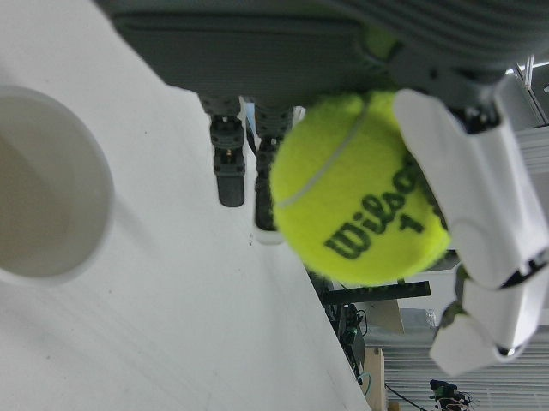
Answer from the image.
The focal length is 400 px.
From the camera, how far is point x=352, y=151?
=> The depth is 9 centimeters.
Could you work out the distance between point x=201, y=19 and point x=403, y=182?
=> Close to 6 centimeters.
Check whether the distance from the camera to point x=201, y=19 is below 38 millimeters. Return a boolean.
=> false
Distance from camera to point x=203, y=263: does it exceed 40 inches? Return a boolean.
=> false
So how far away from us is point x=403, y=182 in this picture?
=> The depth is 9 centimeters.
